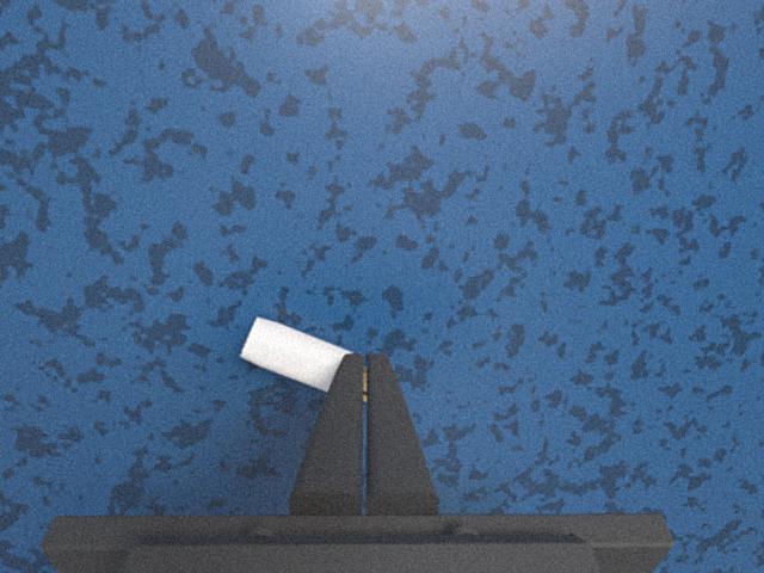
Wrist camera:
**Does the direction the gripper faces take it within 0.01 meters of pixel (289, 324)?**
Nope.

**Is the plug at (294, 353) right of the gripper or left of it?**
Left.

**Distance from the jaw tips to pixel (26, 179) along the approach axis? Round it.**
Roughly 0.02 meters.

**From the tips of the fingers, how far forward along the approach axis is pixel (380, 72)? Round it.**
Roughly 0.04 meters.

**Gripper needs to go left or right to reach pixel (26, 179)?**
Left.

